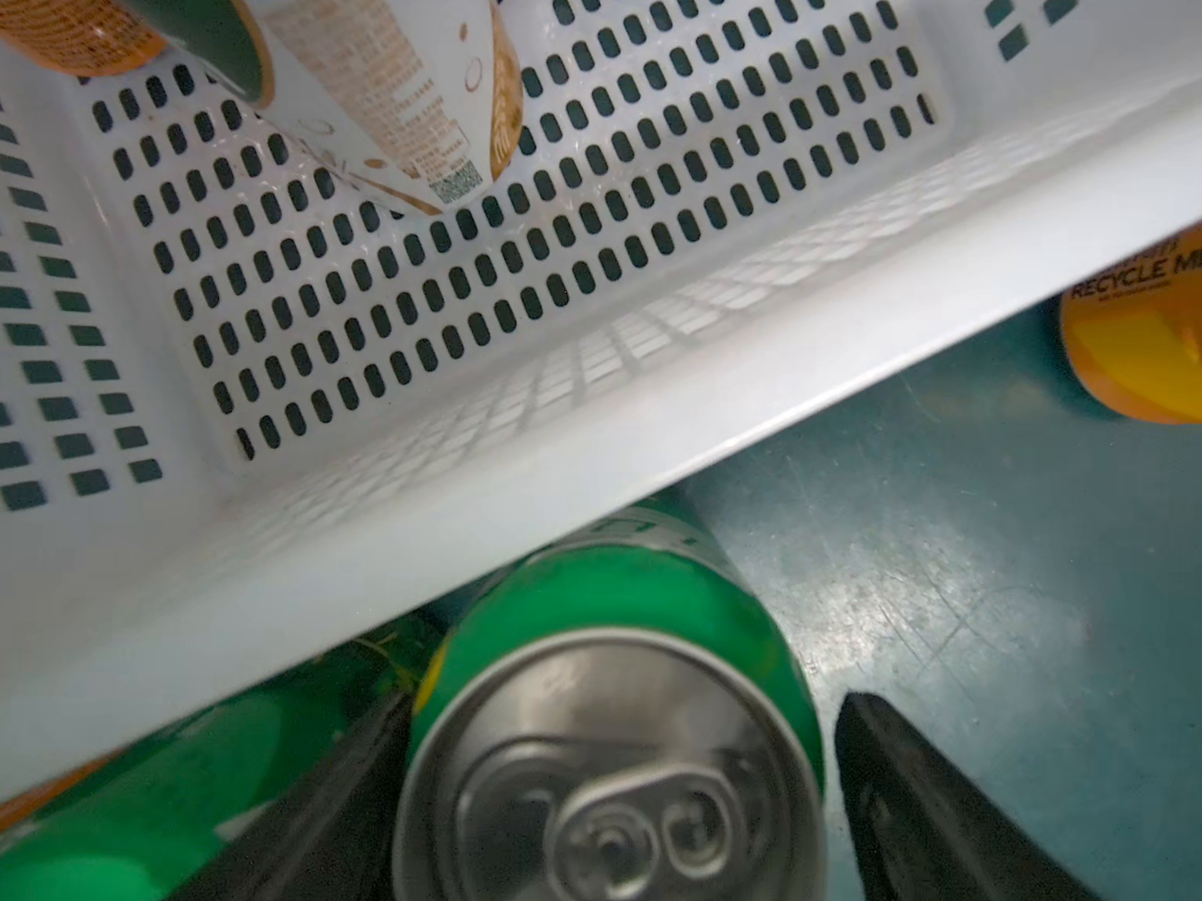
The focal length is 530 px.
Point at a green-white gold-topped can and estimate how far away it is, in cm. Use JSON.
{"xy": [617, 745], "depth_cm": 7.1}
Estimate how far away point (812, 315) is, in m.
0.075
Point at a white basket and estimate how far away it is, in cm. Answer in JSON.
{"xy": [250, 405], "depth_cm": 17.0}
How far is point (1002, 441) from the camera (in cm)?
17.5
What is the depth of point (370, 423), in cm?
17.1
